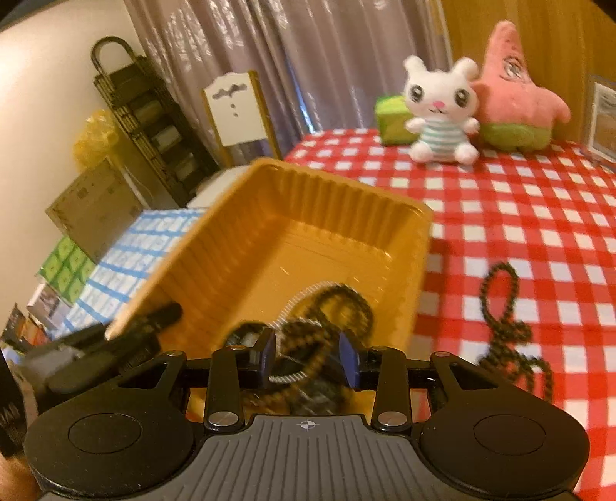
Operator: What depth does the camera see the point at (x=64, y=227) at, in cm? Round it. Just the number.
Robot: 100
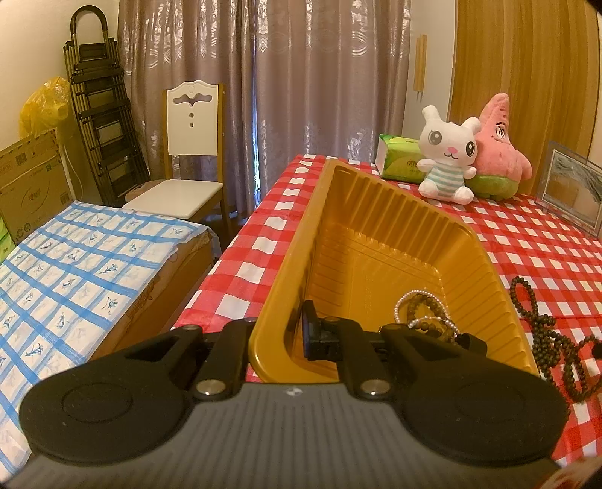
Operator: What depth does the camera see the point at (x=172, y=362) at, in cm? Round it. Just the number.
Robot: 7
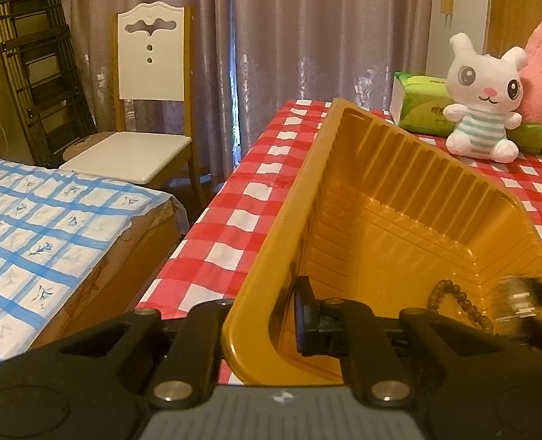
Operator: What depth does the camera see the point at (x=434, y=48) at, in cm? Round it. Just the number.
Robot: 109
